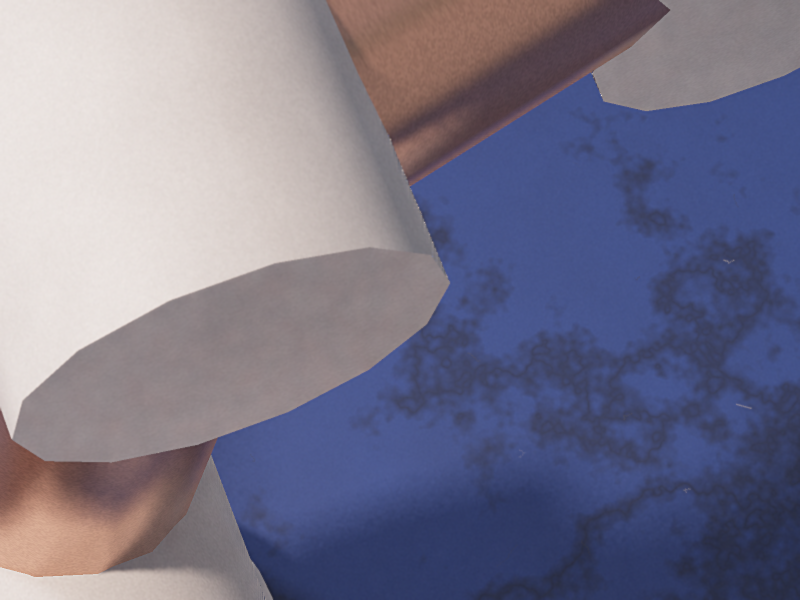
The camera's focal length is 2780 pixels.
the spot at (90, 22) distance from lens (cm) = 41.5
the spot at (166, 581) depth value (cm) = 56.2
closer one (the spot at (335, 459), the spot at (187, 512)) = spot at (187, 512)
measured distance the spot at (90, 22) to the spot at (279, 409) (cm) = 8.3
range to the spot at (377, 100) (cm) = 44.4
